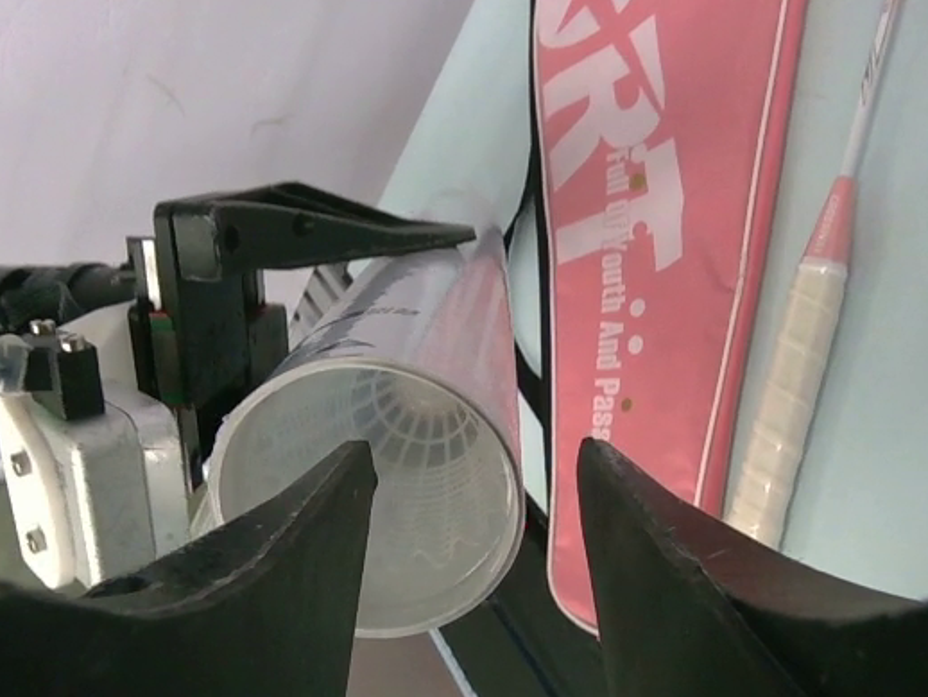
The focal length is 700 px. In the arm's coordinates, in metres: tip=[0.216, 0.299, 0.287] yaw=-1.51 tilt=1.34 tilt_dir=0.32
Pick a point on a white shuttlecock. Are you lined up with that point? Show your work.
White shuttlecock: at (418, 434)
Going straight down, the gripper lands at: (918, 538)
Error right in the image ≈ -0.042 m
Error up in the image ≈ 0.016 m
Image right, in the arm's axes = (cos(yaw), sin(yaw)) = (cos(-1.51), sin(-1.51)) = (0.061, -0.998)
Image up, in the arm's axes = (-sin(yaw), cos(yaw)) = (0.998, 0.061)
Move = error right × image right + error up × image up = -0.042 × (0.061, -0.998) + 0.016 × (0.998, 0.061) = (0.013, 0.043) m
New position = tip + move = (0.216, 0.299) + (0.013, 0.043) = (0.229, 0.342) m
Distance to move = √(0.013² + 0.043²) = 0.045 m
Lined up (within 0.02 m)? 0.045 ≥ 0.02, so no
